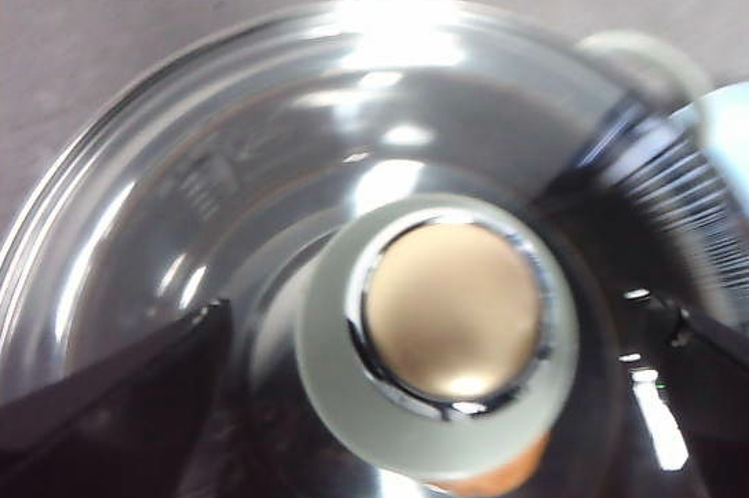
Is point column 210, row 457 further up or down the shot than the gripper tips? Down.
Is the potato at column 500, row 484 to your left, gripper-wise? No.
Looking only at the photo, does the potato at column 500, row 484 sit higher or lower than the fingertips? Lower.
